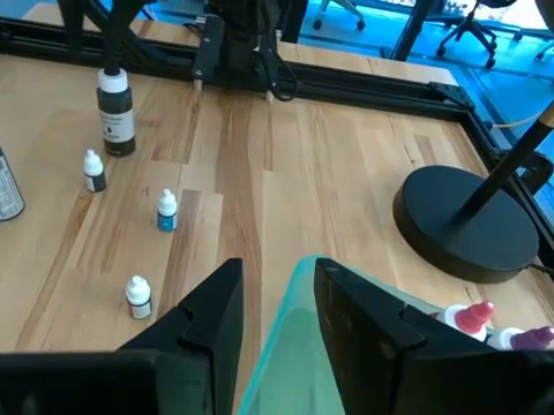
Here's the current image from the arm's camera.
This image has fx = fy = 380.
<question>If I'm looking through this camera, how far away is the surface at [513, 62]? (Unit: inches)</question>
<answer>123.5in</answer>
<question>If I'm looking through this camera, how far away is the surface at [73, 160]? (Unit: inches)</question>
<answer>15.7in</answer>
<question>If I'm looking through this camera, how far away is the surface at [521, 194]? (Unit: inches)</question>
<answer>19.2in</answer>
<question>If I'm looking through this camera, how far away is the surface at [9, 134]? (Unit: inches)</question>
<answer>15.9in</answer>
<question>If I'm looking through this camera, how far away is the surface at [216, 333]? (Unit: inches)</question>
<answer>2.5in</answer>
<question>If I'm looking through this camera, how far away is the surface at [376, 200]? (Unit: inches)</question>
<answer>18.0in</answer>
